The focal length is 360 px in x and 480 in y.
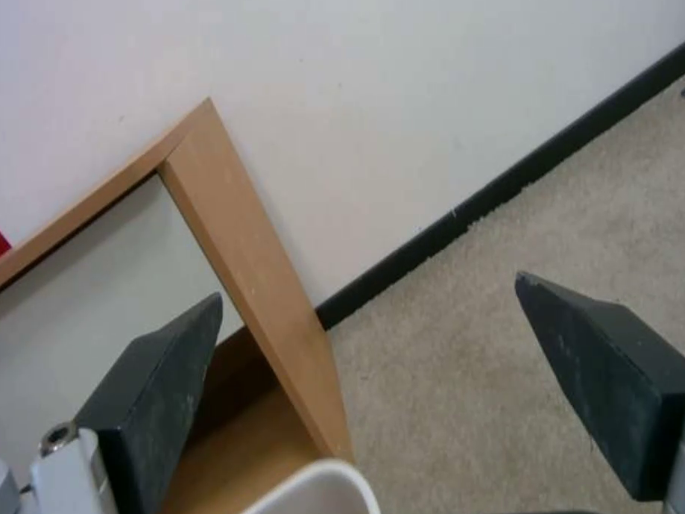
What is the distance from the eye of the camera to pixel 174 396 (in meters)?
0.093

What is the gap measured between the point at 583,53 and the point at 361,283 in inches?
24.92

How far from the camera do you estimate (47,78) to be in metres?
0.604

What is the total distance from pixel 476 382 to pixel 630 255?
0.317 meters

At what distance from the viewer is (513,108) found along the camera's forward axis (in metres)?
0.814

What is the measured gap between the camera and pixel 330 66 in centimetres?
70.2

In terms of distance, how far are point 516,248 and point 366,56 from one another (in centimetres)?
42.8

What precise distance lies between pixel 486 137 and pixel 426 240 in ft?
0.715

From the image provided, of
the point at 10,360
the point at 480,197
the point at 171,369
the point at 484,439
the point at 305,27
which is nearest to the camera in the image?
the point at 171,369

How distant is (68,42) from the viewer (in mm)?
596

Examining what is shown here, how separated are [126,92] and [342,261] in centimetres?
48.3

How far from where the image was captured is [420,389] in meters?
0.649

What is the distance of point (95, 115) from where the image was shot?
634 millimetres

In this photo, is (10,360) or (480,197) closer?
(10,360)

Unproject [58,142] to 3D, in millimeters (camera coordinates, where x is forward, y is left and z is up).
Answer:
(634, 498, 151)

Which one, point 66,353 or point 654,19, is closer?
point 66,353

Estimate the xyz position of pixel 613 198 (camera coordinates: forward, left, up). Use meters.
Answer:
(0.729, -0.544, 0.089)

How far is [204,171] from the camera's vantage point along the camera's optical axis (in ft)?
1.449

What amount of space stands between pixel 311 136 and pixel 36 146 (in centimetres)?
48.2

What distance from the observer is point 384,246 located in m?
0.848

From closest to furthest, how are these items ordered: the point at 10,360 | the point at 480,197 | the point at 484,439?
the point at 10,360 → the point at 484,439 → the point at 480,197

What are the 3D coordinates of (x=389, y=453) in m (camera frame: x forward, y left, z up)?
(0.597, -0.077, -0.241)
